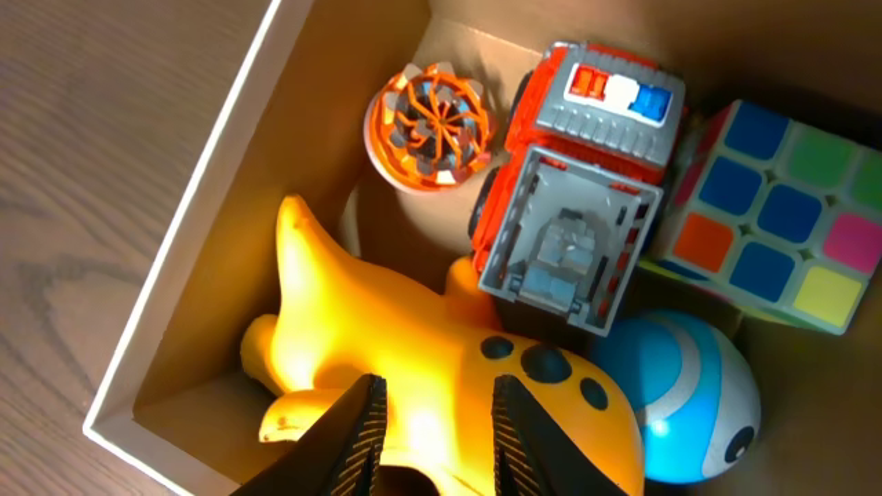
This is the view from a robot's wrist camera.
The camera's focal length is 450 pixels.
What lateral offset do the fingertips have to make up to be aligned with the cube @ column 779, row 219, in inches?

4.1 inches right, roughly.

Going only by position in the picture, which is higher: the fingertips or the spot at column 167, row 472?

In the picture, the fingertips appear higher than the spot at column 167, row 472.

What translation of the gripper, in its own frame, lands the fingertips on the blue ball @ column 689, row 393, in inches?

The hand-frame displacement from the fingertips to the blue ball @ column 689, row 393 is 3.1 inches right, 1.1 inches down and 1.4 inches forward.

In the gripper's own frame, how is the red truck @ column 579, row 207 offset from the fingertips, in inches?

Move the gripper 1.6 inches right, 1.1 inches up and 2.1 inches forward.

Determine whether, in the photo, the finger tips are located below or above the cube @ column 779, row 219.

The finger tips appear below the cube @ column 779, row 219 in the photo.

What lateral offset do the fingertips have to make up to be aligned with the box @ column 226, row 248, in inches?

2.5 inches left, roughly.

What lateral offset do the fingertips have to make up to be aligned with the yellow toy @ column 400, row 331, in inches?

0.5 inches left, roughly.

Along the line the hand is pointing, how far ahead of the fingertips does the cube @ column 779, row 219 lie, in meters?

Around 0.055 meters to go.

